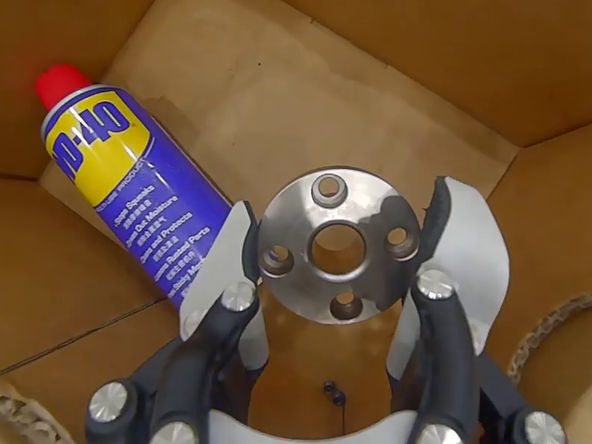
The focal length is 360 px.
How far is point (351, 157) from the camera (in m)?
0.250
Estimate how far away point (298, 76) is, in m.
0.253
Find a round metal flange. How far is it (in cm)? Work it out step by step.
Location: (356, 199)
Edges: (338, 167), (338, 323)
Size in pixels = 323 - 167 = 156 px
True size ≈ 5.2 cm
Depth = focal length · true size / size in pixels = 360 · 5.2 / 156 = 12.0 cm
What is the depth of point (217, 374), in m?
0.078
